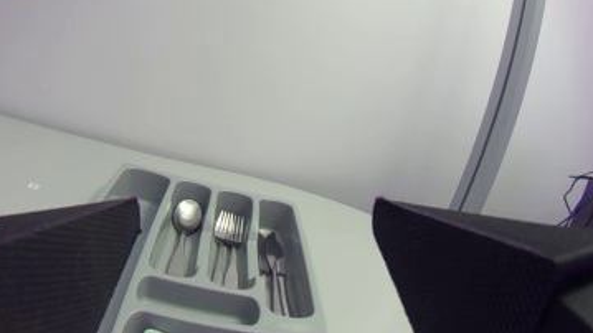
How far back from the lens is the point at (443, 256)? 73 mm.
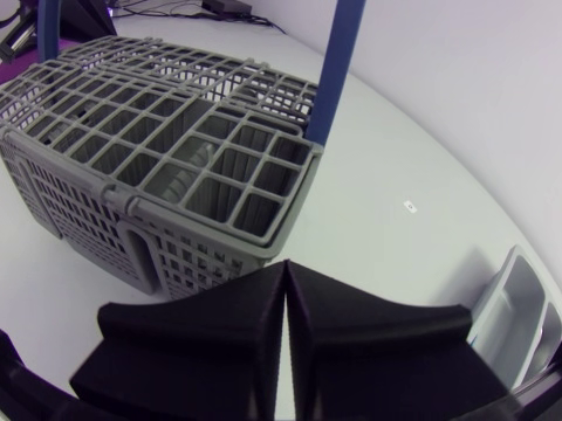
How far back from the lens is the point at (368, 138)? 391 mm.
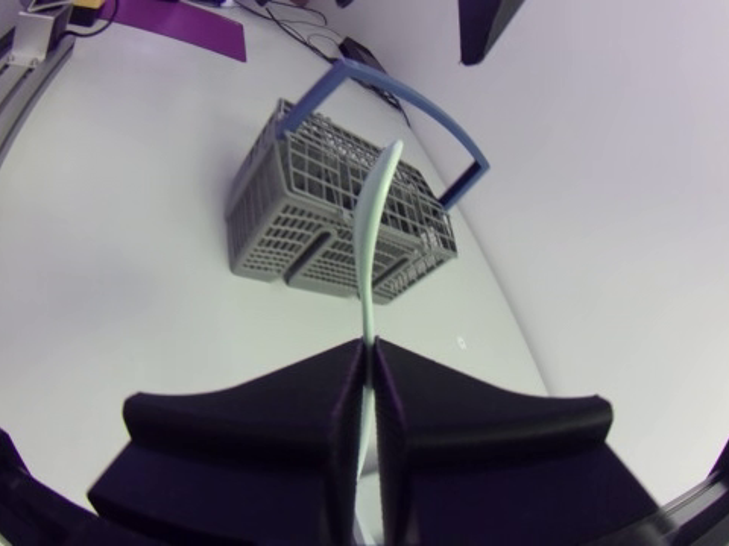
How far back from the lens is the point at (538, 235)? 689 mm.
